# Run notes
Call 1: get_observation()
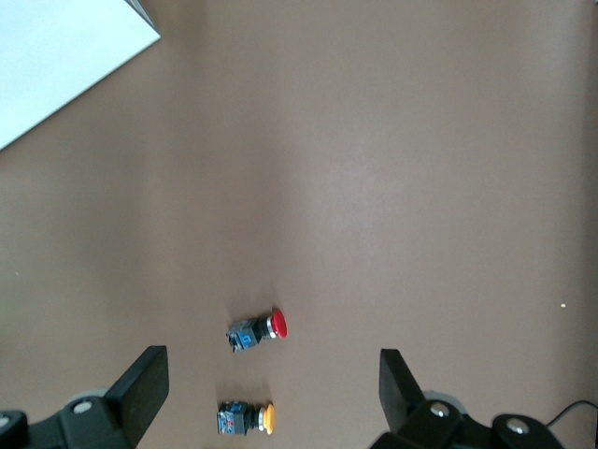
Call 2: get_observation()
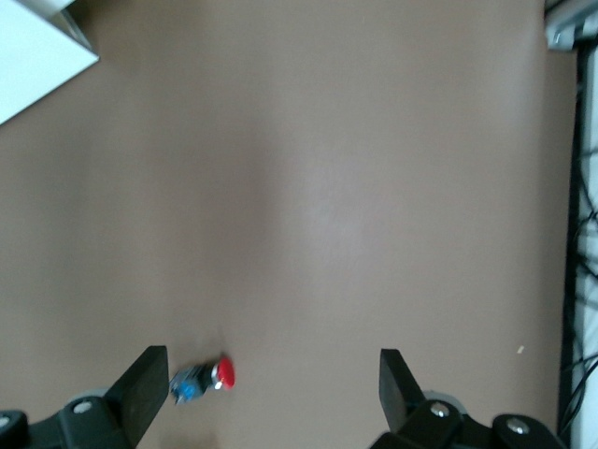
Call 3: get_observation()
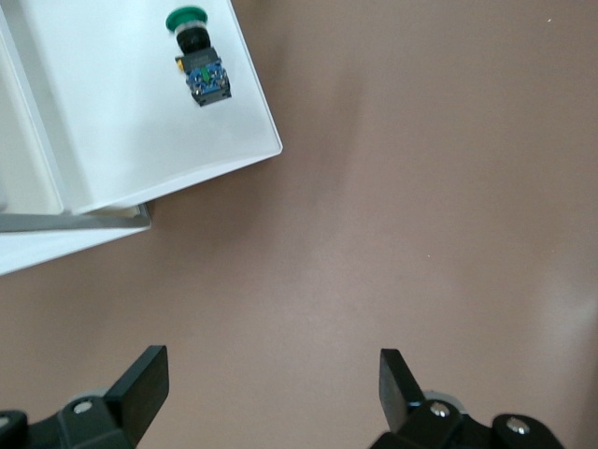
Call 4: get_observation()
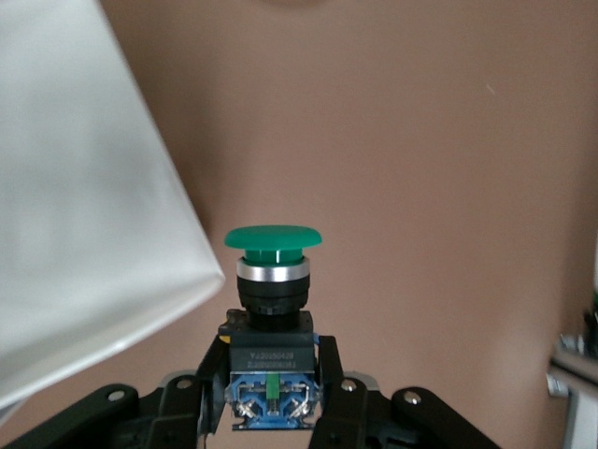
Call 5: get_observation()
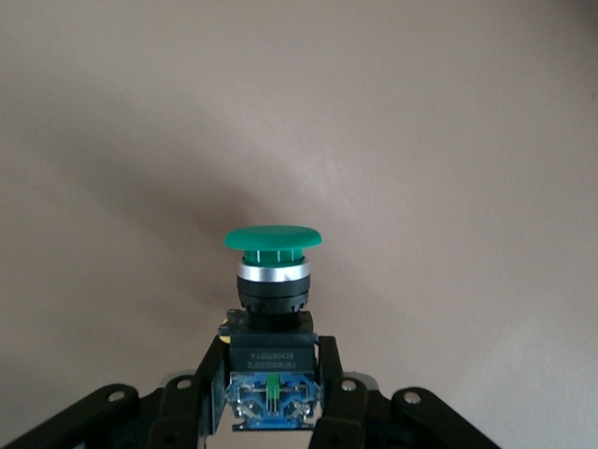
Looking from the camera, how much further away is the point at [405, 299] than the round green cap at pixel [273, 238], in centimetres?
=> 12.9 cm
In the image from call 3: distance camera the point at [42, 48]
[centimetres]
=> 33.9 cm
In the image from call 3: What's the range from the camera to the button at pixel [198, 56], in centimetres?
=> 32.1 cm
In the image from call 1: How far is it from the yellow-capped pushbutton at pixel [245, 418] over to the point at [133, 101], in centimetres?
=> 47.6 cm
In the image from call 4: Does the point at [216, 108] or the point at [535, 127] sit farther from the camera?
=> the point at [535, 127]
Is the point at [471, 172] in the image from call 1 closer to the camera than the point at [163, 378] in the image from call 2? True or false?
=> false
